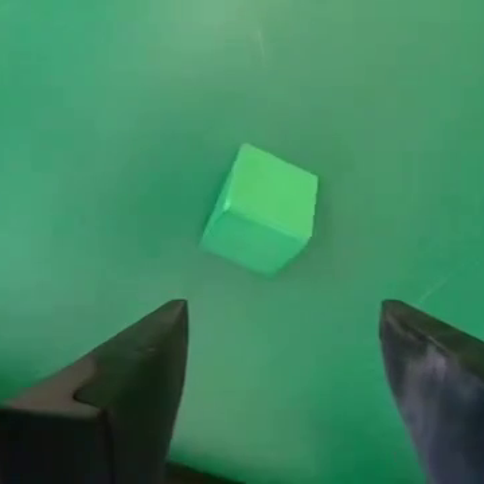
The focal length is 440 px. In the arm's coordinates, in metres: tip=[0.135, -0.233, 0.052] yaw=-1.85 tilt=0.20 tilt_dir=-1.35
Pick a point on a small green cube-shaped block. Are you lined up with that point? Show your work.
Small green cube-shaped block: at (262, 219)
Where the gripper would land: (249, 258)
Gap right in the picture ≈ 0.003 m
Gap up in the picture ≈ 0.018 m
Picture right, in the arm's axes = (cos(yaw), sin(yaw)) = (cos(-1.85), sin(-1.85)) = (-0.276, -0.961)
Picture up, in the arm's axes = (-sin(yaw), cos(yaw)) = (0.961, -0.276)
Move = gap right × picture right + gap up × picture up = 0.003 × (-0.276, -0.961) + 0.018 × (0.961, -0.276) = (0.016, -0.008) m
Goal = tip + move = (0.135, -0.233) + (0.016, -0.008) = (0.151, -0.241) m
Distance to move = √(0.016² + (-0.008)²) = 0.018 m
Lined up (within 0.02 m)? 0.018 < 0.02, so yes
